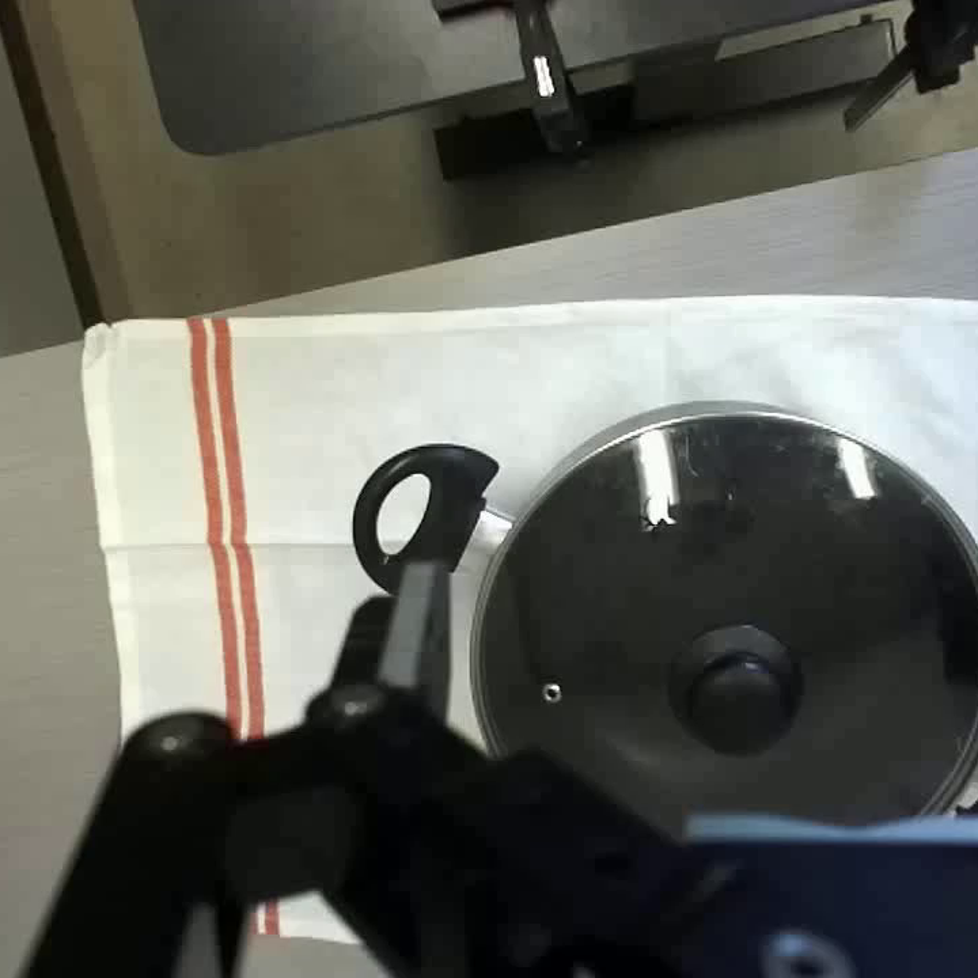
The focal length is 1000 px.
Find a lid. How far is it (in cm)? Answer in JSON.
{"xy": [747, 557], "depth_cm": 46.8}
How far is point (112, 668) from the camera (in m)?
0.663
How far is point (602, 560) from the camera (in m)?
0.485
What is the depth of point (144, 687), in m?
0.660
